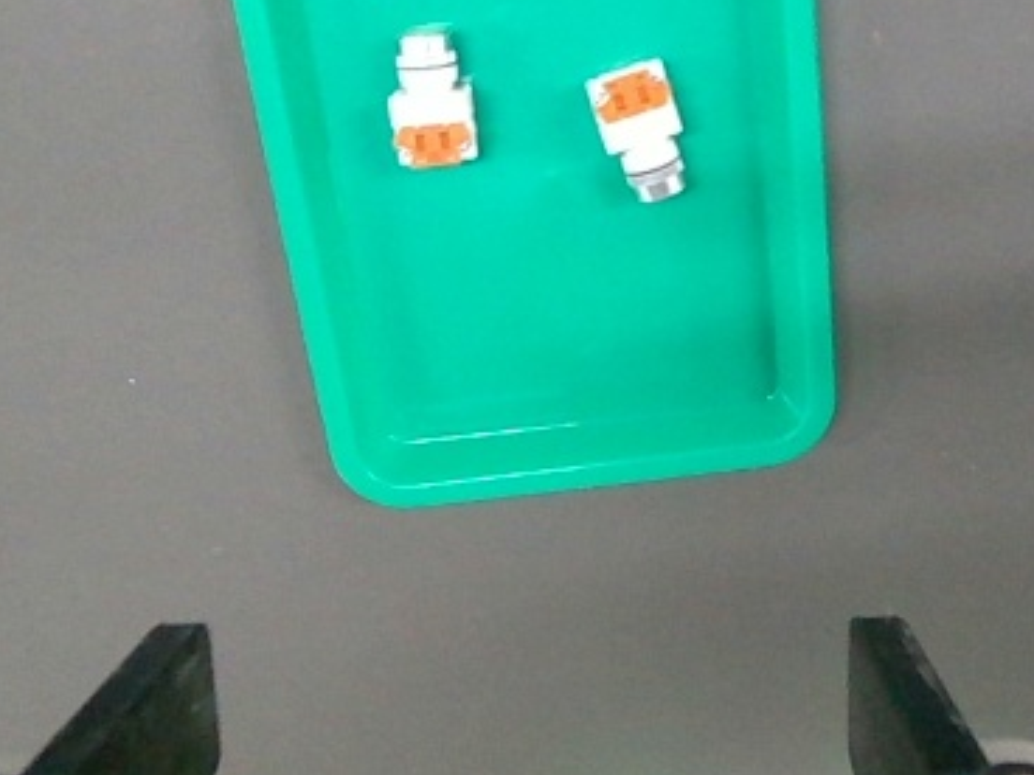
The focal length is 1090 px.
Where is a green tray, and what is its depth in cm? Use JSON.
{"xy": [524, 327], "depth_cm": 57.8}
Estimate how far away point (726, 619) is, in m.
0.636
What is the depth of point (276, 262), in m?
0.564
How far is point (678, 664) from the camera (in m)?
0.644
